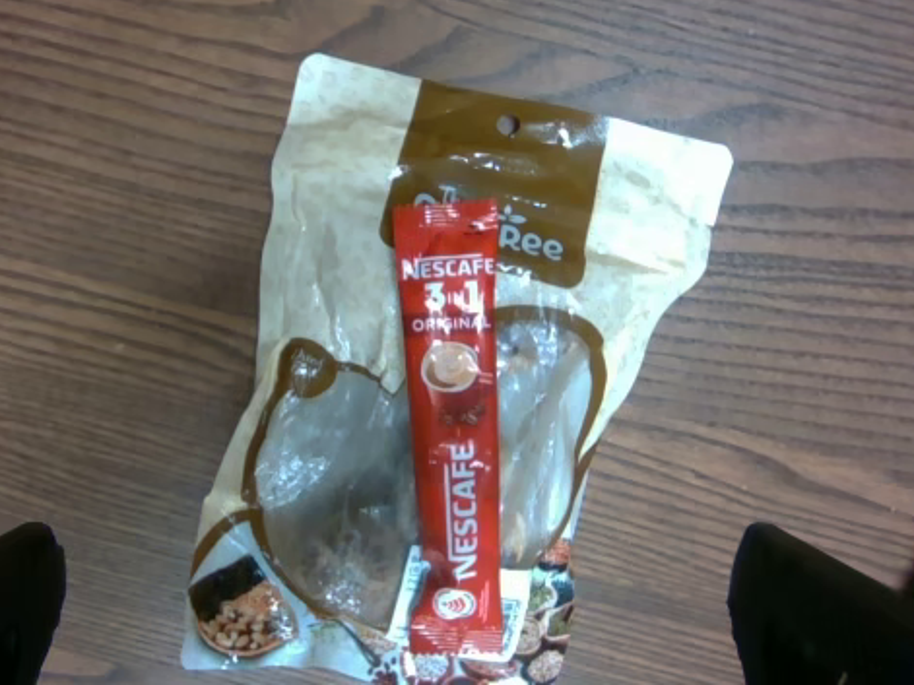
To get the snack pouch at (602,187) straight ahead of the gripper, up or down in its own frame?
Go up.
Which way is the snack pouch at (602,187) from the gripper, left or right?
Right for the snack pouch at (602,187).
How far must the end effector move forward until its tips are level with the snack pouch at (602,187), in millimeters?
148 mm.
